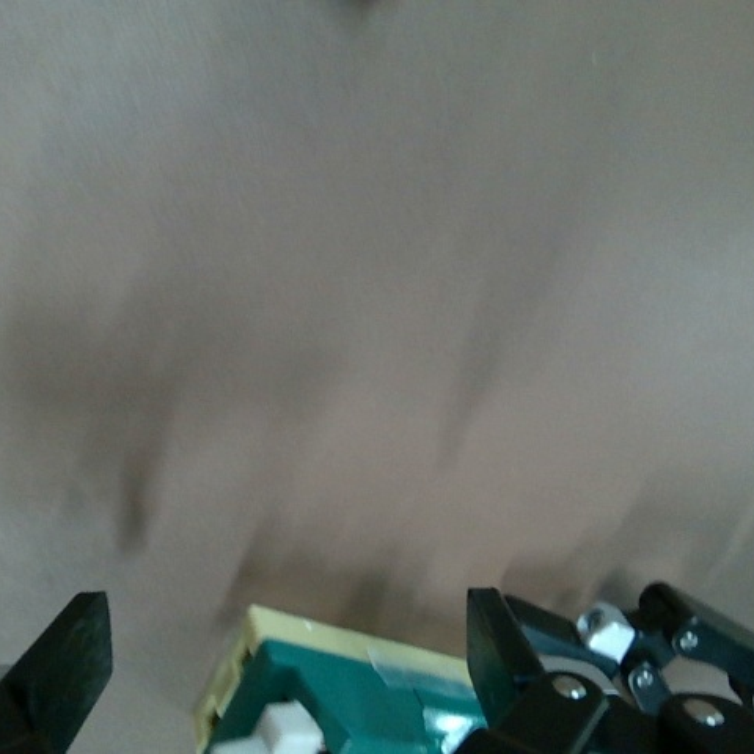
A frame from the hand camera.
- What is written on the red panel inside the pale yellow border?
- The panel is green, not red.
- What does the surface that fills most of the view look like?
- It is a plain, greyish-beige surface with soft, blurred shadows across it.
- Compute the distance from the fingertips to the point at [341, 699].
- about 3.1 cm
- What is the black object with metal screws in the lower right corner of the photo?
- It appears to be part of the robot's gripper, a black jointed finger.
